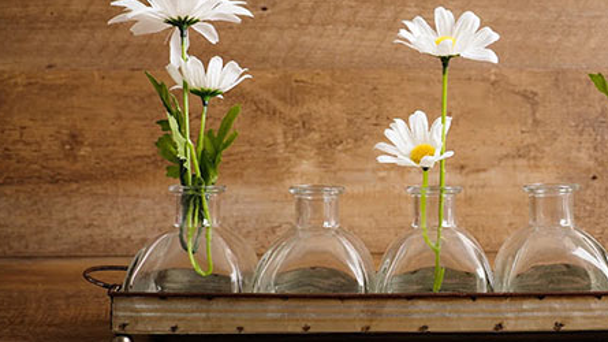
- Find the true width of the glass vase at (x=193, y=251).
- 2.9 in
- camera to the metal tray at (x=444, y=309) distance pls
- 33.5 in
